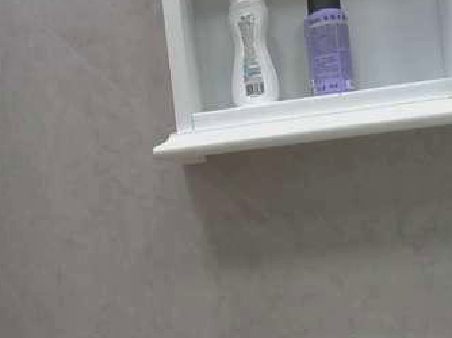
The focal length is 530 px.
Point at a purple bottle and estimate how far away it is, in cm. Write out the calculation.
Position in the image: (329, 38)
Endpoints: (306, 40), (348, 36)
Span in the image = √((348 - 306)² + (40 - 36)²) = 42 px
Physical span ≈ 4.2 cm
Depth = focal length × physical span / span in the image = 530 × 4.2 / 42 = 53.0 cm
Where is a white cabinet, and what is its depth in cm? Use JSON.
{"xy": [306, 126], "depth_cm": 49.8}
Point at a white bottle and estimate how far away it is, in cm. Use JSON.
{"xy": [252, 58], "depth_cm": 55.4}
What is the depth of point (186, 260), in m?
0.649
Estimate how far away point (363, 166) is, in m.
0.602
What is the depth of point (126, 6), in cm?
64.2
